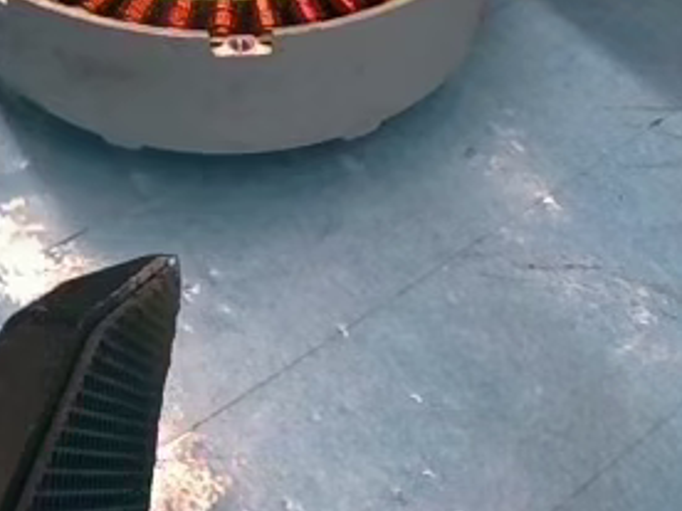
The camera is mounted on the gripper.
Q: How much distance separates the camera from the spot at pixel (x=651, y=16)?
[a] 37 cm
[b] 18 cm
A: b
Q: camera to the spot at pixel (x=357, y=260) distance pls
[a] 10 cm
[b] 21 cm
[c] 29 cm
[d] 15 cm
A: d
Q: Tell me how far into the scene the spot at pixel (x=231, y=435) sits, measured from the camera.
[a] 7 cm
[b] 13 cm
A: b
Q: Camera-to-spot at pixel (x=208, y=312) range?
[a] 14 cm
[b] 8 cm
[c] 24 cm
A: a
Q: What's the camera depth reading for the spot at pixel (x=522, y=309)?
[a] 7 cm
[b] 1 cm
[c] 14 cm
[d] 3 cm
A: c
